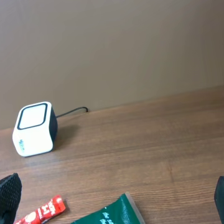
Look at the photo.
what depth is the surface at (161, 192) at 305 mm.
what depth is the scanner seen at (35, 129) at 467 mm.
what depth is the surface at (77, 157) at 436 mm.
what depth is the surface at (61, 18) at 521 mm.
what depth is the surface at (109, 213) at 268 mm.
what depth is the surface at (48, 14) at 518 mm.
